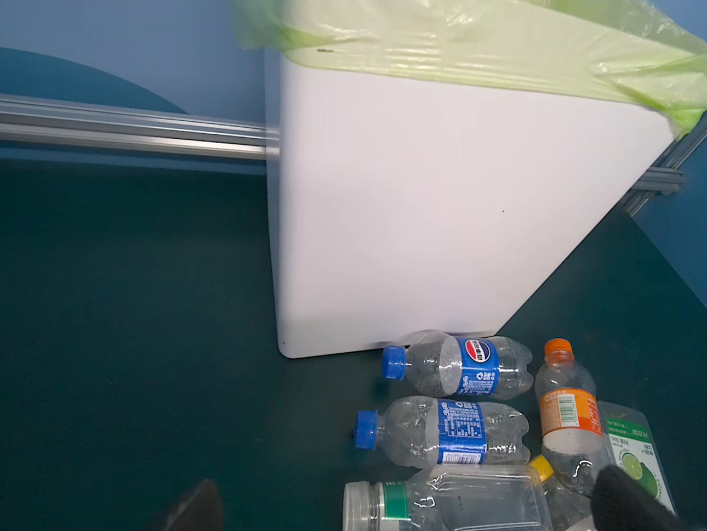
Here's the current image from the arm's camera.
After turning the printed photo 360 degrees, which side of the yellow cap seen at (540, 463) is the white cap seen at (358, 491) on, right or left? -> left
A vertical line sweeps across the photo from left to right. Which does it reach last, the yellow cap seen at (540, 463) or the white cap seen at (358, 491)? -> the yellow cap
